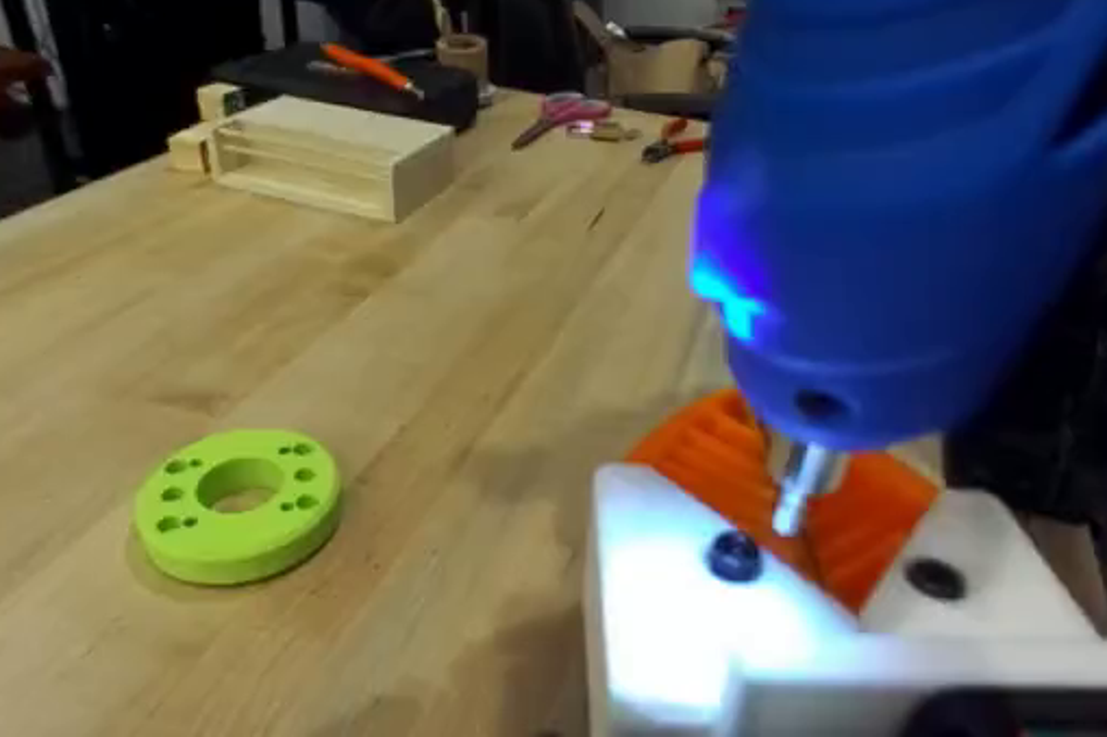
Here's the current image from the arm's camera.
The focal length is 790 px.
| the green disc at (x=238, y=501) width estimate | 3.4in |
